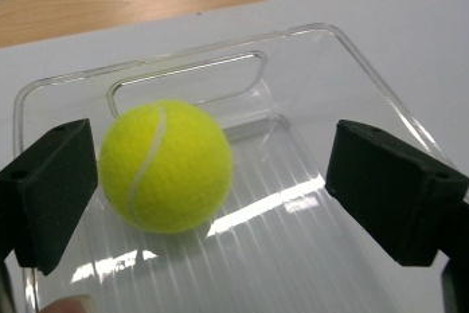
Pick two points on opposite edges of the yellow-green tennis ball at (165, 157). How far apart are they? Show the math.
Physical span ≈ 6.4 cm
Opposite edges: (165, 100), (165, 233)
Span in the image = 233 - 100 = 133 px
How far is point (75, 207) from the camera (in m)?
0.087
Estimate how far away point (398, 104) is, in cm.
22.6
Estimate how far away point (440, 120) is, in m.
0.221
